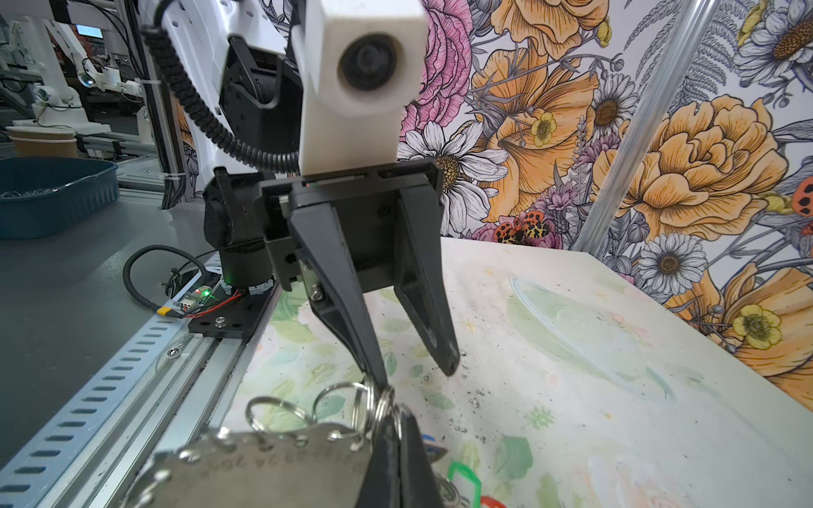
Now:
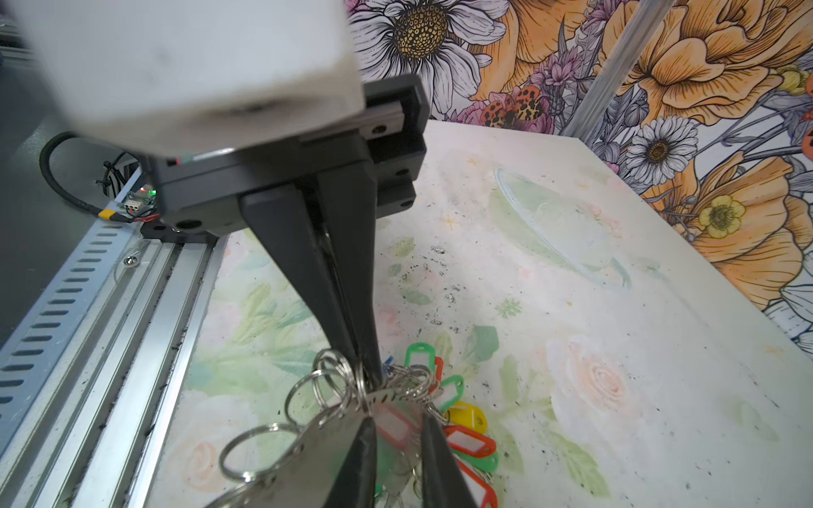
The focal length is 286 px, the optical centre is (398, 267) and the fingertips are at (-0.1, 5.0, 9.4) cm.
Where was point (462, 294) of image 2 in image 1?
[487, 399]
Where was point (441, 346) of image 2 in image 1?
[467, 457]
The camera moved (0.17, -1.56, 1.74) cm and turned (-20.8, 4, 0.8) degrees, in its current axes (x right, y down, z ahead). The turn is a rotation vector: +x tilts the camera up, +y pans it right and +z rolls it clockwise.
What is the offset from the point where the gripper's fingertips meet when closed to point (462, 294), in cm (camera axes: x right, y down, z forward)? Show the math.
In image 1: (487, 399)
Lens distortion: small
Without the rotation = (487, 399) rotated by (20.8, -4, -0.8) degrees = (460, 285)
Parallax in y = 285 - 294 = -9 px, too small to triangulate
Depth ≈ 32.3 cm
Right of the camera ≈ 7.2 cm
Down from the camera ≈ 2.8 cm
Offset = (right, down, depth) - fingertips = (7.2, 2.8, 32.3) - (-0.1, 5.0, 9.4) = (7.3, -2.2, 22.9) cm
Would closing now pinch that exact spot? no
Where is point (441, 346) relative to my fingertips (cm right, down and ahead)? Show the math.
In image 1: (467, 457)
Lens distortion: small, but non-square pixels can throw off triangulation
Depth ≈ 27.8 cm
Right of the camera ≈ 4.1 cm
Down from the camera ≈ 7.1 cm
Offset = (right, down, depth) - fingertips = (4.1, 7.1, 27.8) - (-0.1, 5.0, 9.4) = (4.2, 2.1, 18.4) cm
Would closing now pinch that exact spot? no
